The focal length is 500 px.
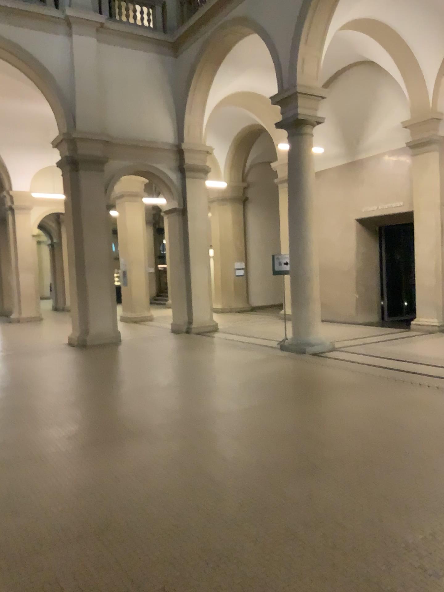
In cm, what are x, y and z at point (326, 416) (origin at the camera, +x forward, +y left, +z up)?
(494, -105, -127)

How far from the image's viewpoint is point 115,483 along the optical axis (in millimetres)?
3668

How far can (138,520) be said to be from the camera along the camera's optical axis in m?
3.12

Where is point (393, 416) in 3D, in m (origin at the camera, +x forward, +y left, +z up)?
(4.85, -1.69, -1.24)

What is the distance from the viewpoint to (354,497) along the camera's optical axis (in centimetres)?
332

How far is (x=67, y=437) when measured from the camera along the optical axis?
4.70 m

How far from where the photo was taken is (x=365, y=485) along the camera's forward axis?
137 inches

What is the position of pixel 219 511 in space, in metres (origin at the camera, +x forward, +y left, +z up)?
(3.19, 0.01, -1.43)

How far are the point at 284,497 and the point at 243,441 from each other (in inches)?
42.2

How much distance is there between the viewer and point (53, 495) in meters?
3.52

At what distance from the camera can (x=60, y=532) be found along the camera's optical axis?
3.03 metres

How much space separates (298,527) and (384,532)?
1.62 ft

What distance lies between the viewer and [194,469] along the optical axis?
385 centimetres

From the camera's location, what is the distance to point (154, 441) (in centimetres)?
449
